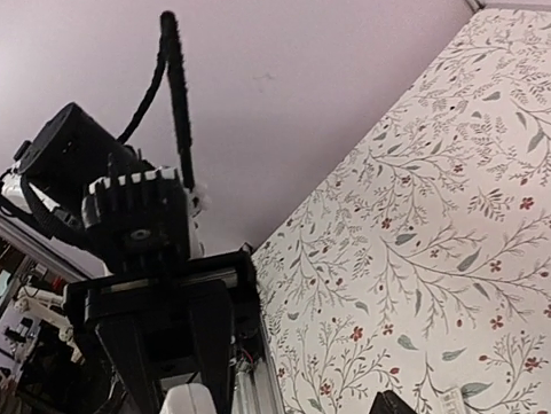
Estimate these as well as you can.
How much distance separates the camera from the surface at (453, 75)? Answer in a sentence.
Answer:
The camera sees the surface at (453, 75) at a depth of 61 centimetres.
Say the depth of the surface at (202, 17). Answer in a sentence.
Answer:
The surface at (202, 17) appears at a camera distance of 63 centimetres.
Who's farther from the camera here, the surface at (50, 247) or the surface at (550, 176)? Answer in a sentence.
Answer:
Comparing how far the surface at (50, 247) and the surface at (550, 176) are from the camera, the farther is the surface at (50, 247).
Could you estimate how far the surface at (394, 385) is from the camera? Answer in a sentence.
Answer:
The surface at (394, 385) sits 36 centimetres from the camera.
what depth is the surface at (393, 65) at
Answer in a sentence.
Answer:
The surface at (393, 65) is at a depth of 74 centimetres.
Along the viewing direction, how far away is the surface at (105, 88)? Answer in a sentence.
Answer:
The surface at (105, 88) is at a depth of 65 centimetres.
